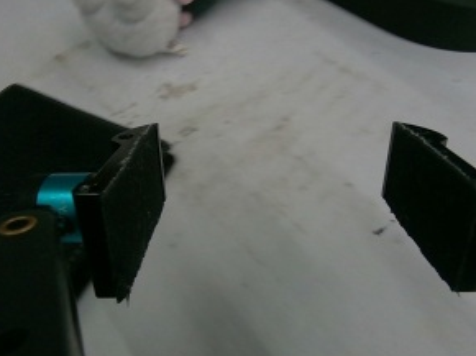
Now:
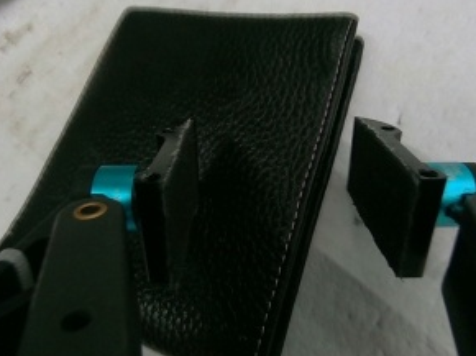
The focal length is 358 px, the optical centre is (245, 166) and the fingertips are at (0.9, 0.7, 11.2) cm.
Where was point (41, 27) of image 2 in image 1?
[206, 92]
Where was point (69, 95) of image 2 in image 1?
[240, 164]
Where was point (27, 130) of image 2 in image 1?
[193, 183]
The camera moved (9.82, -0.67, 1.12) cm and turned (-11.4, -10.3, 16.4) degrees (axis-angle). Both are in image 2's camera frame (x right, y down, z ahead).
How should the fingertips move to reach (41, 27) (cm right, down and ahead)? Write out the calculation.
In image 1: (206, 92)
Lens distortion: small
Corrected for the turn = (206, 92) rotated by (11.4, 10.3, -16.4) degrees = (239, 21)
Disparity in x = 239 - 41 = 198 px
Pixels from centre = 239 - 245 = -6 px
Depth = (focal length * move right - pixels from centre * move ahead) / disparity = (358 * 9.82 - (-6) * 1.12) / 198 = (3515.56 - (-6.72)) / 198 = 3522.28 / 198 = 17.8 cm
Right of the camera = (x - centre x) * depth / focal length = (41 - 245) * 17.8 / 358 = -10.1 cm
Down from the camera = (y - centre y) * depth / focal length = (27 - 166) * 17.8 / 358 = -6.9 cm
Offset = (right, down, depth) - fingertips = (-10.1, -6.9, 17.8) - (0.9, 0.7, 11.2) = (-11.0, -7.6, 6.6) cm
Is that point where the fingertips would close? no
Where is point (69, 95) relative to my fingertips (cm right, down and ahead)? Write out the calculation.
In image 1: (240, 164)
Lens distortion: small
Corrected for the turn = (240, 164) rotated by (11.4, 10.3, -16.4) degrees = (294, 84)
Disparity in x = 294 - 69 = 225 px
Pixels from centre = 294 - 245 = 49 px
Depth = (focal length * move right - pixels from centre * move ahead) / disparity = (358 * 9.82 - 49 * 1.12) / 225 = (3515.56 - 54.88) / 225 = 3460.68 / 225 = 15.4 cm
Right of the camera = (x - centre x) * depth / focal length = (69 - 245) * 15.4 / 358 = -7.6 cm
Down from the camera = (y - centre y) * depth / focal length = (95 - 166) * 15.4 / 358 = -3.1 cm
Offset = (right, down, depth) - fingertips = (-7.6, -3.1, 15.4) - (0.9, 0.7, 11.2) = (-8.5, -3.8, 4.2) cm
Is that point where the fingertips would close? no
